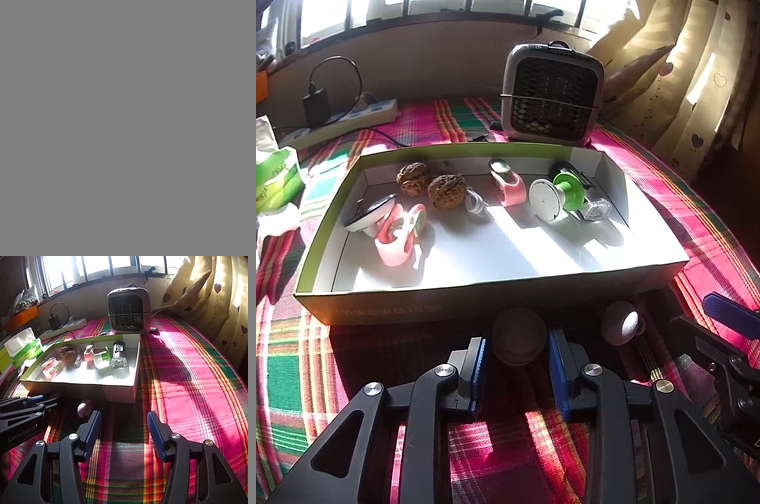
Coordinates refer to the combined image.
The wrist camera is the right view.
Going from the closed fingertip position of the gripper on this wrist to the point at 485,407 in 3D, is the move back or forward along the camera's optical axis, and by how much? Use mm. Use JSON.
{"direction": "back", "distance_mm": 30}

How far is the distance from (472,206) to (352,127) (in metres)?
0.307

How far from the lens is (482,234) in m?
0.169

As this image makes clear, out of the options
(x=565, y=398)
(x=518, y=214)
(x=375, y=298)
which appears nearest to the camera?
(x=565, y=398)

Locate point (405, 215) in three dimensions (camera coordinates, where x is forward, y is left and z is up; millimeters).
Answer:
(158, 73, 27)

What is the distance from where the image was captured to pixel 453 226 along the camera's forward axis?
17.1 centimetres

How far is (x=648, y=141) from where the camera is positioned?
57.8cm

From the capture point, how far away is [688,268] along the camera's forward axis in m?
0.174

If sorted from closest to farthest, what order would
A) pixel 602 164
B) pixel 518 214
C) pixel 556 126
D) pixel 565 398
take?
pixel 565 398 < pixel 518 214 < pixel 602 164 < pixel 556 126

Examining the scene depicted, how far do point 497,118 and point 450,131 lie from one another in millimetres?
96

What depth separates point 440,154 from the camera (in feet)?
0.624

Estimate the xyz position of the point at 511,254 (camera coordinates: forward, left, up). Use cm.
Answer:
(16.0, -0.2, -0.2)

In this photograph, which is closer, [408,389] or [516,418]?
[408,389]

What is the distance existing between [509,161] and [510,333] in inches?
6.31

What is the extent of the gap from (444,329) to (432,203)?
10.6 centimetres

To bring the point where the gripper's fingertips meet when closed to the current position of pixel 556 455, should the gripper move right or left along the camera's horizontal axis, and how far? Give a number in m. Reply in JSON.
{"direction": "right", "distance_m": 0.018}

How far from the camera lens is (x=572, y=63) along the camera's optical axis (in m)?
0.195

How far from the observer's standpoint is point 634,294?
15.0 cm

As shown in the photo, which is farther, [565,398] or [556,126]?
[556,126]

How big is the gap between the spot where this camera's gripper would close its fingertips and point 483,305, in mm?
26

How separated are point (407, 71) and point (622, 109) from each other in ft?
2.002

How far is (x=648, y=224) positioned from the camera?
168 millimetres

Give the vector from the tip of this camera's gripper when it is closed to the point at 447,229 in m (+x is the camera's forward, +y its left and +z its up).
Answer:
(0.040, 0.049, 0.057)

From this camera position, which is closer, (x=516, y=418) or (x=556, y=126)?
(x=516, y=418)

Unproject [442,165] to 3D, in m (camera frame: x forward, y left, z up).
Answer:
(0.197, 0.058, 0.077)

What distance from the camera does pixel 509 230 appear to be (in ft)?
0.572

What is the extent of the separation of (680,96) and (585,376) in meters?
0.781
